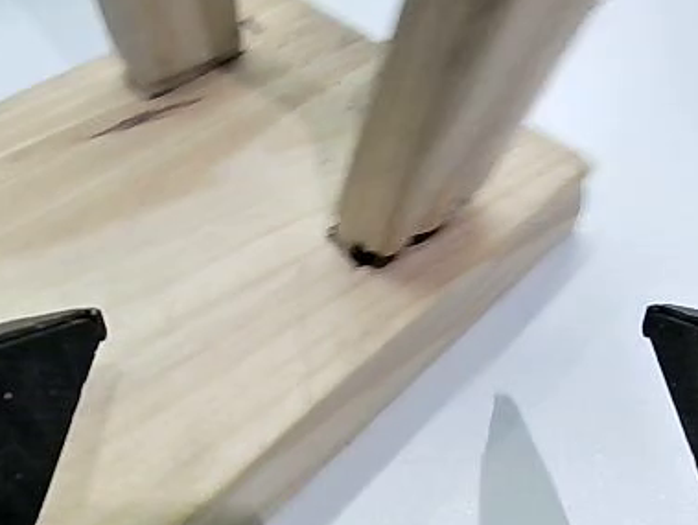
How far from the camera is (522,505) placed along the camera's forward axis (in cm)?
12.2

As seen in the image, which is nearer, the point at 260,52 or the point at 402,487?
the point at 402,487

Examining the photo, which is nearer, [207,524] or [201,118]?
[207,524]

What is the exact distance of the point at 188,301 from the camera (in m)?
0.13

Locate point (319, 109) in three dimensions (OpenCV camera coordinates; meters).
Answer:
(-0.009, -0.047, 0.175)

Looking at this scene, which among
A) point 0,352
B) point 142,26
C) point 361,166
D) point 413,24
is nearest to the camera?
point 0,352

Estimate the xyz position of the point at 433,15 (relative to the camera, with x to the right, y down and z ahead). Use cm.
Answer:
(1.4, -4.0, 9.3)

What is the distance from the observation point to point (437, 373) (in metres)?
0.14

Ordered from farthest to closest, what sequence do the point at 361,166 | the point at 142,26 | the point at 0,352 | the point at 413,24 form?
the point at 142,26 > the point at 361,166 > the point at 413,24 > the point at 0,352

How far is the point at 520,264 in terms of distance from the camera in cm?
15.5

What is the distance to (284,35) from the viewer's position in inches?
7.90

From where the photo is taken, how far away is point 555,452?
0.424 feet

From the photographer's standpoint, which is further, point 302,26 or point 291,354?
point 302,26

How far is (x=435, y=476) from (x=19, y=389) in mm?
89

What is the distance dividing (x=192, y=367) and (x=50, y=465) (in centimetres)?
4.2

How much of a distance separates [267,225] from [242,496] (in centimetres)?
6.7

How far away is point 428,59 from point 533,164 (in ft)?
0.23

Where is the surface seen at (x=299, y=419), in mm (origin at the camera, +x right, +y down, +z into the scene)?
(-10, 33, 114)

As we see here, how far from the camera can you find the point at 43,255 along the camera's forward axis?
14.4 cm

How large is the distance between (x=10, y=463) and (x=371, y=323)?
0.07 meters

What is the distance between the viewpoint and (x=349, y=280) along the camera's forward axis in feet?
0.44

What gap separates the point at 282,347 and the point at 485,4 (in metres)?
0.08

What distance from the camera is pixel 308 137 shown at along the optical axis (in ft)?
0.55
